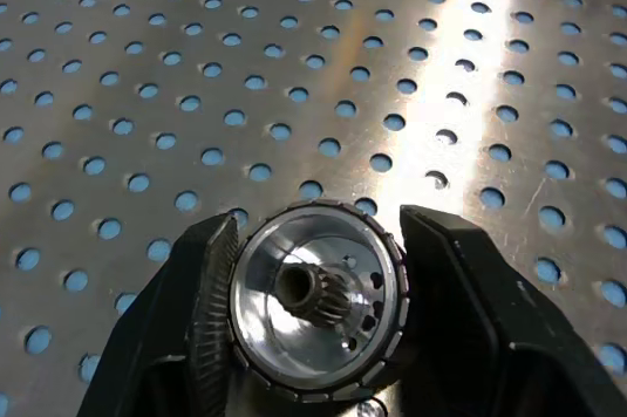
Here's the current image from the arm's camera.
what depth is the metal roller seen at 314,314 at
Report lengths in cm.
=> around 8.8 cm
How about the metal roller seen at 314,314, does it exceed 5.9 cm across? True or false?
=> false
